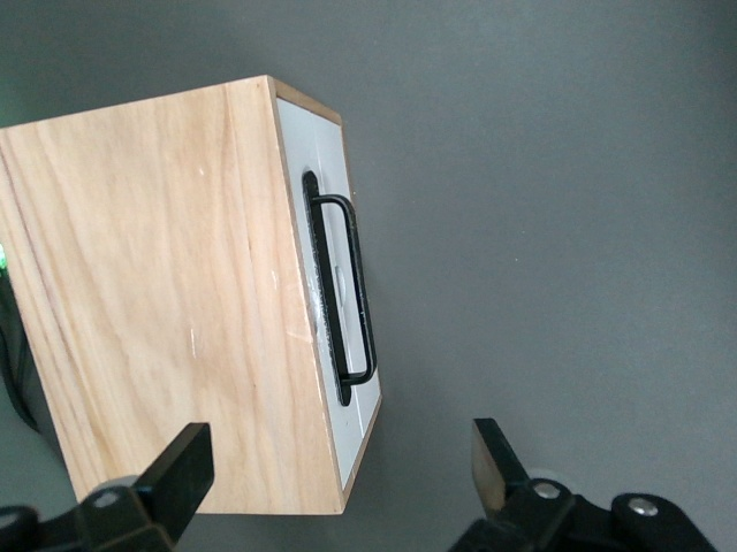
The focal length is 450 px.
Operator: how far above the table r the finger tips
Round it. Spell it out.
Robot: Thirty-eight centimetres
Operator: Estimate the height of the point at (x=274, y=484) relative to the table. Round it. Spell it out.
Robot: Twenty-one centimetres
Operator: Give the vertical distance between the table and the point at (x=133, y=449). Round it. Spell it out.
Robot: Twenty-one centimetres
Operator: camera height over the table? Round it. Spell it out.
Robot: Fifty-two centimetres
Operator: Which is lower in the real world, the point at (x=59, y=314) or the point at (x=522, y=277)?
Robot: The point at (x=522, y=277)
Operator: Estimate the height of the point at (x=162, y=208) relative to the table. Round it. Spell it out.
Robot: Twenty-two centimetres
